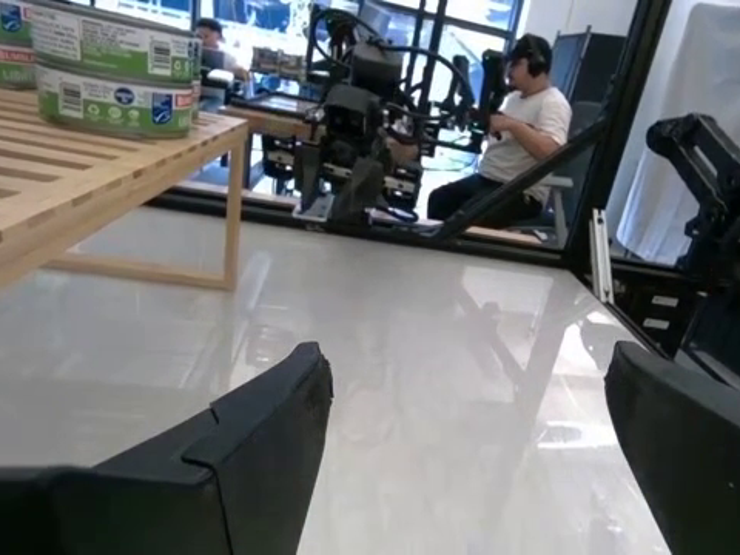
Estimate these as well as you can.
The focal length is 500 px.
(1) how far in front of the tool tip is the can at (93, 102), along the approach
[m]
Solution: 0.253 metres
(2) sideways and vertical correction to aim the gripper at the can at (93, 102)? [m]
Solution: Left: 0.229 metres, then up: 0.056 metres
